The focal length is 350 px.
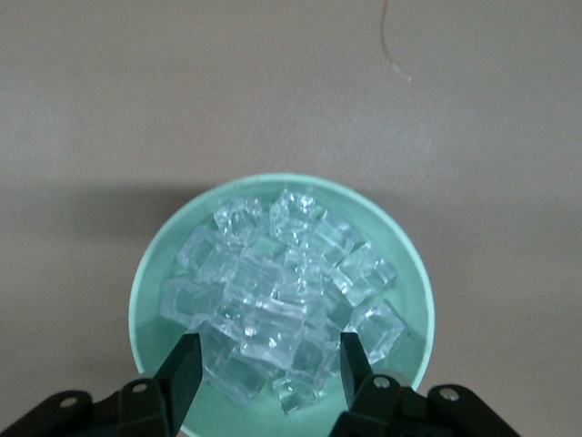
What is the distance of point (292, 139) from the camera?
198mm

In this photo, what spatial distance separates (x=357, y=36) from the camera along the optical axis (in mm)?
192

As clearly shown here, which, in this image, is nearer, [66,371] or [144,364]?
[144,364]

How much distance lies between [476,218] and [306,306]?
0.366 feet

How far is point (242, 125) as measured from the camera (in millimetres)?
198

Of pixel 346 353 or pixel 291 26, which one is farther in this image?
pixel 291 26

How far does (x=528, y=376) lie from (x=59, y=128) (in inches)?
12.40

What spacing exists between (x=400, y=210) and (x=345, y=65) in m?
0.087

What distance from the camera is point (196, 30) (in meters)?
0.192

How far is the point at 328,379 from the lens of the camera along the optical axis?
0.178m

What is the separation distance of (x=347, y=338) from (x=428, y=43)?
0.162m

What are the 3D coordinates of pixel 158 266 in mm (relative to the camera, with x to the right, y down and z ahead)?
(-62, 21, 162)

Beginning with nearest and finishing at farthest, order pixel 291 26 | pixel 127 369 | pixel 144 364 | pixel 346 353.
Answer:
1. pixel 346 353
2. pixel 144 364
3. pixel 291 26
4. pixel 127 369

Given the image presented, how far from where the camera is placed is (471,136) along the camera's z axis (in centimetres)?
19.7

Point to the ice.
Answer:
(283, 292)

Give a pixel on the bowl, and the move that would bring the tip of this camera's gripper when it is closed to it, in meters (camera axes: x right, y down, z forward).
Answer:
[145,283], offset (-0.056, -0.031, -0.005)

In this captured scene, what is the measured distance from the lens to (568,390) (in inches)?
8.46

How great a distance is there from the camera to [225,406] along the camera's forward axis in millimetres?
179

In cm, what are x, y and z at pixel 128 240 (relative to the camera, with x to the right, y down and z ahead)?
(-9.7, 1.2, 20.6)
